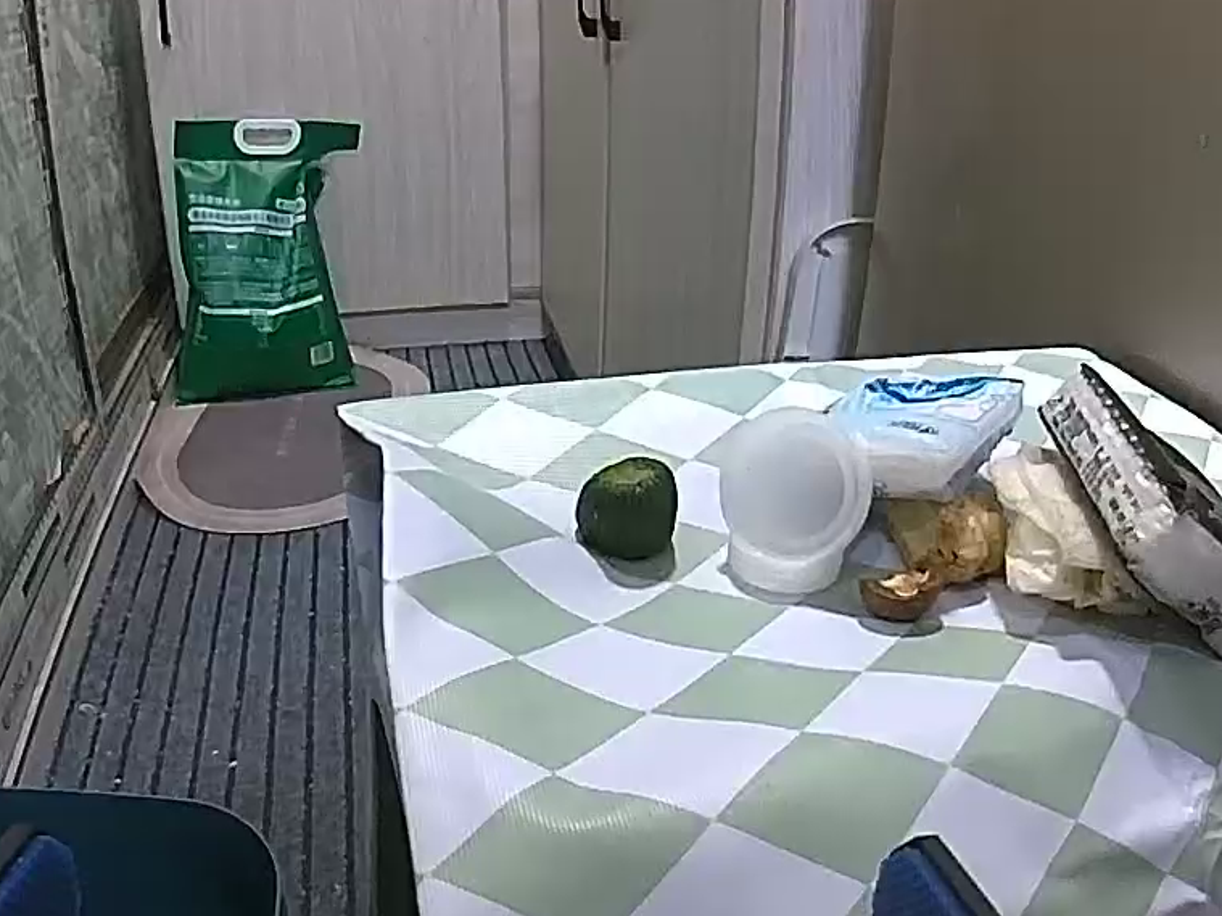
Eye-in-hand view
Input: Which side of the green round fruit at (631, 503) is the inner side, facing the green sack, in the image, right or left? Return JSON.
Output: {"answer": "left"}
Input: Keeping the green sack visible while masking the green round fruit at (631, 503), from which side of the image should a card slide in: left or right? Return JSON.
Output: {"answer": "right"}
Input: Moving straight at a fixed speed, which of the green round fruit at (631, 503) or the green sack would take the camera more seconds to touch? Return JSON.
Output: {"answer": "the green sack"}
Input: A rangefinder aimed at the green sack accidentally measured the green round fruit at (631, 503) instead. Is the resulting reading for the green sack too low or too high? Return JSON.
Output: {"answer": "too low"}
